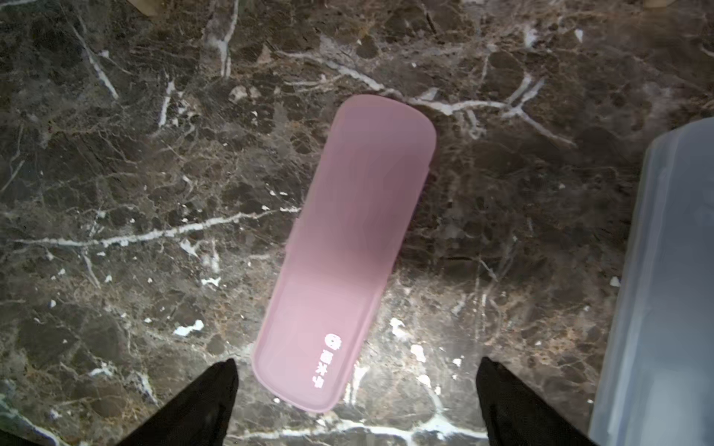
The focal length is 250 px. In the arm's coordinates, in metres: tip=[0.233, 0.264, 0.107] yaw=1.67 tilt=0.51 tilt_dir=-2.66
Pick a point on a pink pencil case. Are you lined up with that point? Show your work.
Pink pencil case: at (346, 239)
Spot straight below the gripper: (381, 302)
Offset right in the picture ≈ -0.029 m
Offset up in the picture ≈ 0.044 m
Picture right, in the arm's axes = (cos(yaw), sin(yaw)) = (cos(1.67), sin(1.67)) = (-0.099, 0.995)
Picture up, in the arm's axes = (-sin(yaw), cos(yaw)) = (-0.995, -0.099)
Move = offset right · picture right + offset up · picture up = -0.029 · (-0.099, 0.995) + 0.044 · (-0.995, -0.099) = (-0.041, -0.033) m
Goal = tip + move = (0.233, 0.264) + (-0.041, -0.033) = (0.192, 0.231) m
Distance to move = √((-0.041)² + (-0.033)²) = 0.053 m
Lined up (within 0.02 m)? 0.053 ≥ 0.02, so no
